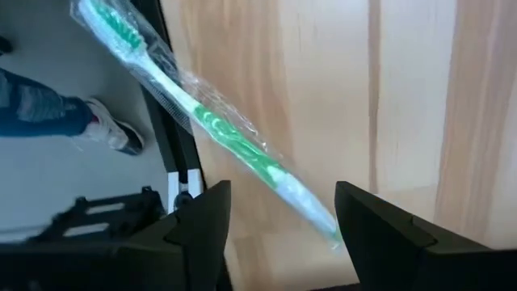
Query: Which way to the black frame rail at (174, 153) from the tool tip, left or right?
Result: Left.
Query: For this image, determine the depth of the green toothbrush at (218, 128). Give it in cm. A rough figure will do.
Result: 13cm.
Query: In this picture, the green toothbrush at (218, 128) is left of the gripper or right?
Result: Left.
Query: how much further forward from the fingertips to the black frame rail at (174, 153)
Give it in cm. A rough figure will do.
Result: 4cm.
